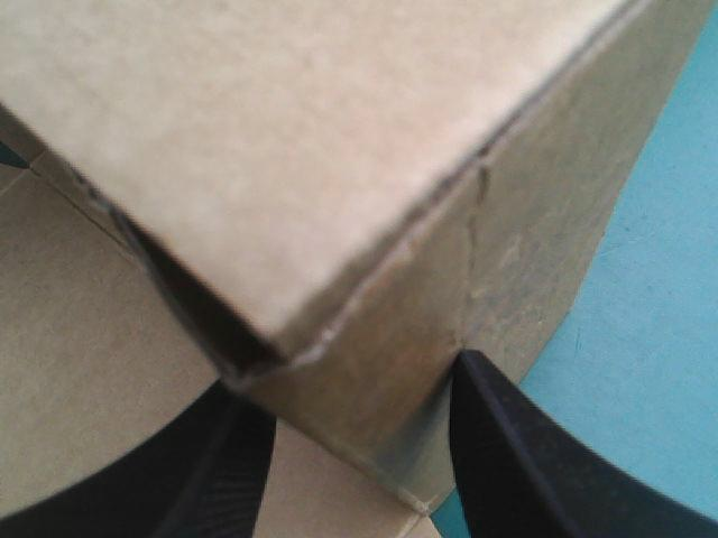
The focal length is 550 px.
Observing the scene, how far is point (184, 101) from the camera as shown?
2.73 inches

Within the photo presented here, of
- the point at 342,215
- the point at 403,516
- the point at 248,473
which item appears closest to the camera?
the point at 342,215

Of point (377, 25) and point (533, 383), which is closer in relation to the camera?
point (377, 25)

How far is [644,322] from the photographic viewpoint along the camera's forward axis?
0.228 m

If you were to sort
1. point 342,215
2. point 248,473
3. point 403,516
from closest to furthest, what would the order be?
point 342,215 < point 248,473 < point 403,516

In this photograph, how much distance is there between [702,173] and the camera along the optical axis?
252mm

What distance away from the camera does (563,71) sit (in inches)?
2.70

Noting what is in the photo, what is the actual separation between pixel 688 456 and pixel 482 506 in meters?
0.151

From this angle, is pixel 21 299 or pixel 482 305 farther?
pixel 21 299

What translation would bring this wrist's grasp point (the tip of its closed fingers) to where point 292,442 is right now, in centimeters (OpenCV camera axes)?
(-2.8, 4.9, 10.4)

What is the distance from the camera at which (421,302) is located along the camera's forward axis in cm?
7.7

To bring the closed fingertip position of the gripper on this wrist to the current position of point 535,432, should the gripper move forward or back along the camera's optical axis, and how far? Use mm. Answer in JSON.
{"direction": "back", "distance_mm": 36}

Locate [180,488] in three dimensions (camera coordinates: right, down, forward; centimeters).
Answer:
(-2.2, 3.0, 6.8)

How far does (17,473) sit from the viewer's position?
238mm

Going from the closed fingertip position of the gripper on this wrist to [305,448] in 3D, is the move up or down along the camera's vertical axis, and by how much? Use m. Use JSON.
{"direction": "down", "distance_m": 0.051}

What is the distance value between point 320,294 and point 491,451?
0.170 feet

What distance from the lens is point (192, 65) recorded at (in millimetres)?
72

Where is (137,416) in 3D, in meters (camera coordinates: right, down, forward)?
(-0.095, 0.075, 0.240)

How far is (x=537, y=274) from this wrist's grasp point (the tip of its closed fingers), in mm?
49

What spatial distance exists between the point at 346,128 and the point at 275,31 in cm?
1.9

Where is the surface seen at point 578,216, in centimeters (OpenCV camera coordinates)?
(5.1, -0.6, 12.9)

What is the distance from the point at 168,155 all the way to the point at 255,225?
0.015 meters

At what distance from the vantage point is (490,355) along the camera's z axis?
14.5cm

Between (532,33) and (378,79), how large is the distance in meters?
0.020

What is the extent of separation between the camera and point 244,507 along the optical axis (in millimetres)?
96

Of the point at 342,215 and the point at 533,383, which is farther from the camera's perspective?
the point at 533,383

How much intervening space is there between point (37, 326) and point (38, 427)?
48mm
